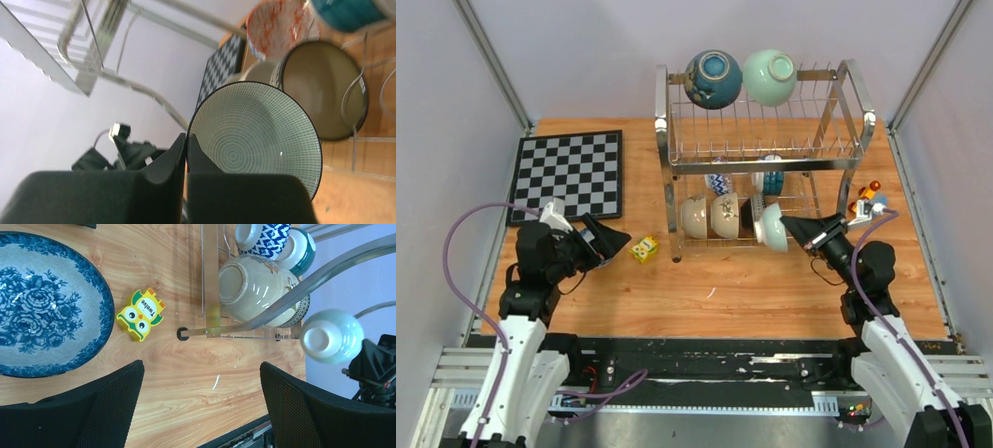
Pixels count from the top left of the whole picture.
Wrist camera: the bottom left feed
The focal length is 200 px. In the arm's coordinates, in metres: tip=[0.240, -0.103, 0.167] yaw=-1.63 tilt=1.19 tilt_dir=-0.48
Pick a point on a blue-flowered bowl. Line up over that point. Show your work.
Blue-flowered bowl: at (47, 307)
Where the gripper would land: (113, 362)
Error right in the image ≈ -0.078 m
Error up in the image ≈ 0.054 m
Image right, in the arm's axes = (cos(yaw), sin(yaw)) = (cos(-1.63), sin(-1.63)) = (-0.059, -0.998)
Image up, in the arm's axes = (-sin(yaw), cos(yaw)) = (0.998, -0.059)
Move = error right × image right + error up × image up = -0.078 × (-0.059, -0.998) + 0.054 × (0.998, -0.059) = (0.058, 0.075) m
Goal = tip + move = (0.240, -0.103) + (0.058, 0.075) = (0.298, -0.028) m
Length of the move = √(0.058² + 0.075²) = 0.095 m
Lined up to begin with (within 0.02 m)? 0.095 ≥ 0.02, so no
